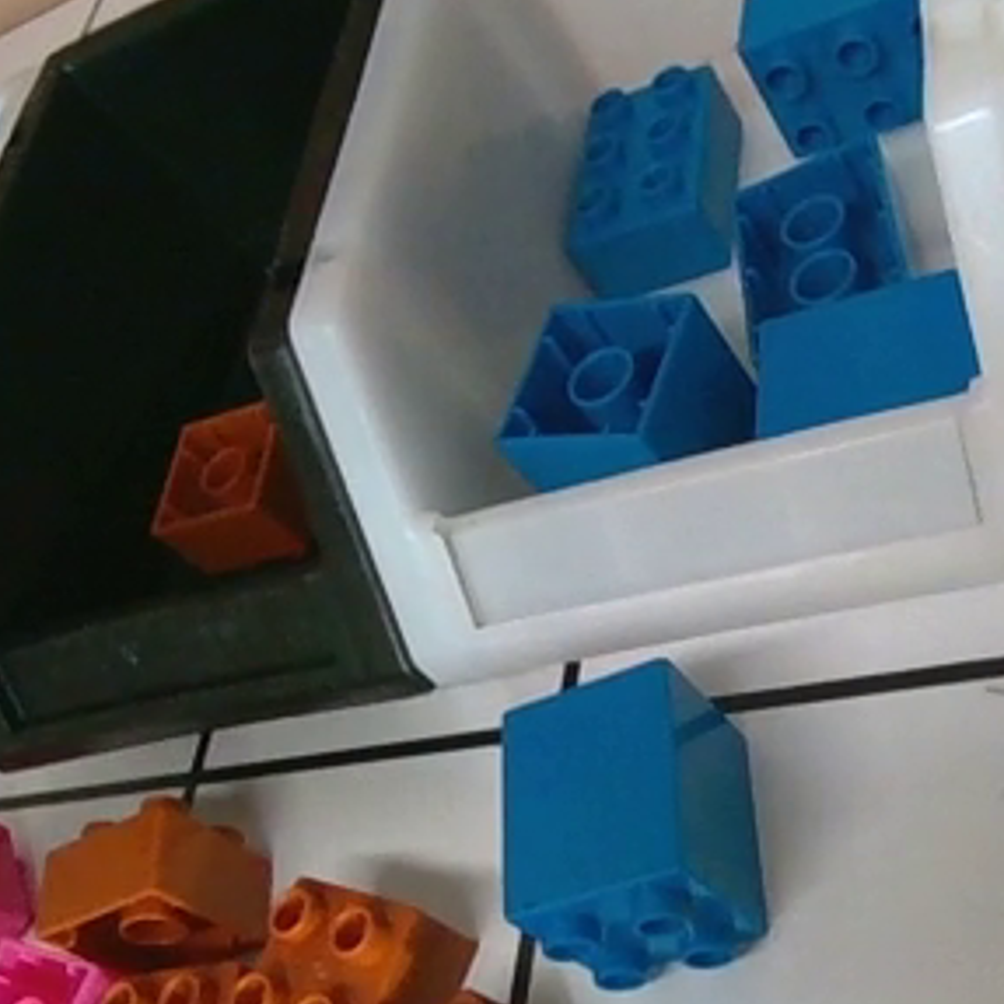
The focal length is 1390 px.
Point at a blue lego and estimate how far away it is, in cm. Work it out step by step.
Pixel: (631, 837)
Opposite edges: (607, 678), (644, 980)
Span in the image = sqrt((644 - 607)^2 + (980 - 678)^2) = 304 px
Actual span: about 5.0 cm
Distance = focal length * actual span / span in the image = 1390 * 5.0 / 304 = 22.9 cm
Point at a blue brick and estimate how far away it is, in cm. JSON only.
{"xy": [655, 187], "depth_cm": 30.1}
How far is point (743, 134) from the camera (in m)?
0.322
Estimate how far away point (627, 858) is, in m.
0.209
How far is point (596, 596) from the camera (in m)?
0.232
